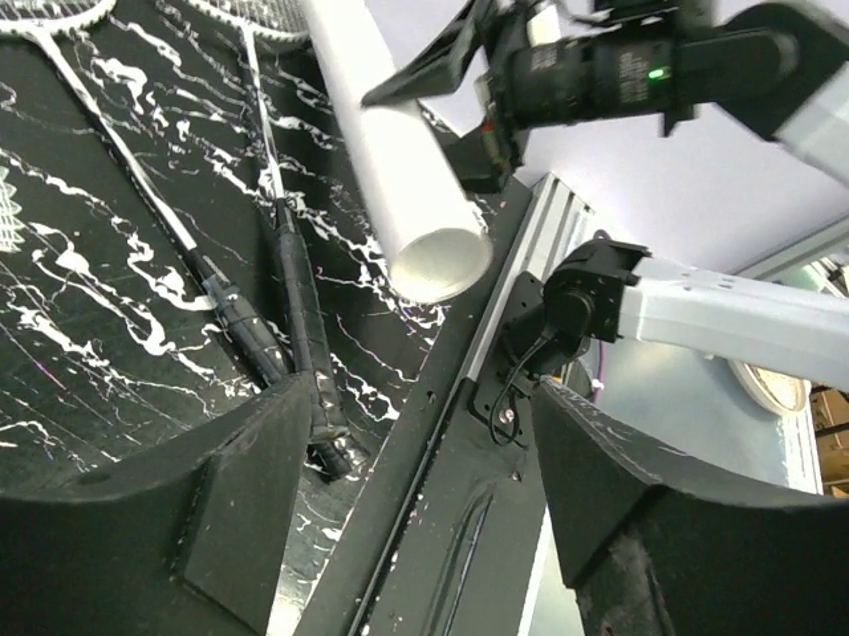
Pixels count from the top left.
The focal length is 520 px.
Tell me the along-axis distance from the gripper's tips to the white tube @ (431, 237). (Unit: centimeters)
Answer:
About 15.7 centimeters.
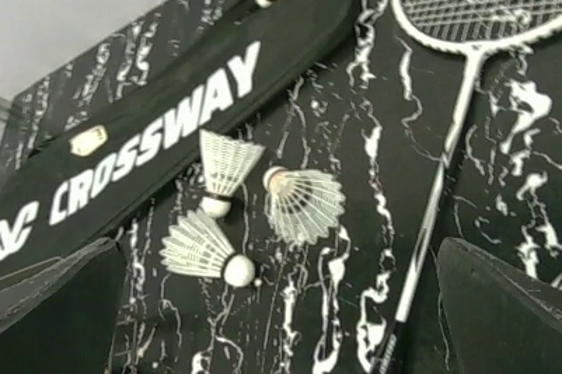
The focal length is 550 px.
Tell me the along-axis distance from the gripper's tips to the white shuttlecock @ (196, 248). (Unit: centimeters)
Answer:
About 18.6 centimeters.
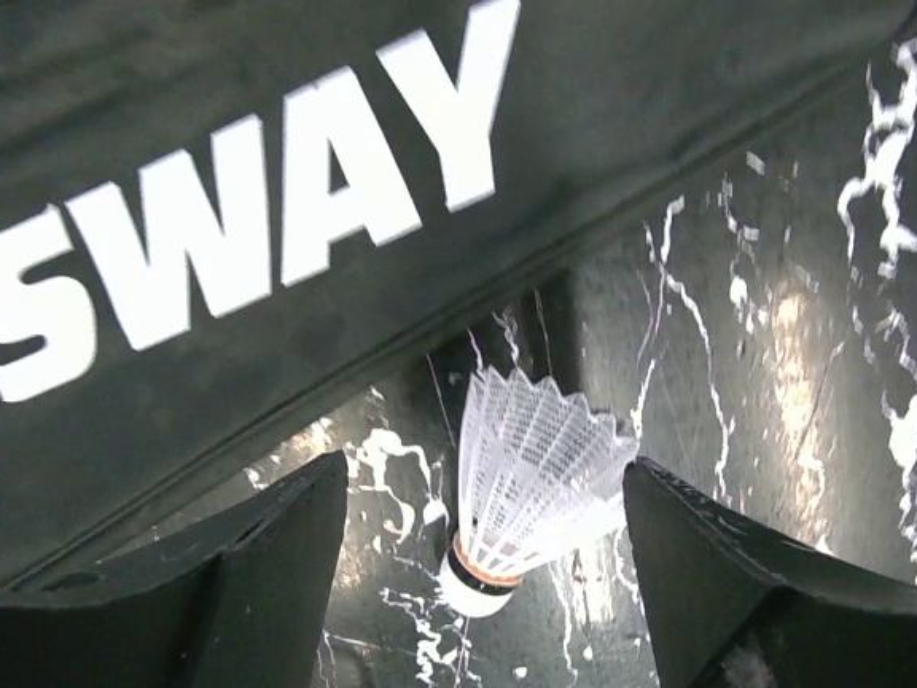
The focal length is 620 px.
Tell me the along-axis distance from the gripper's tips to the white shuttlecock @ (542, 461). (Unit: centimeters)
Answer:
About 1.7 centimeters.
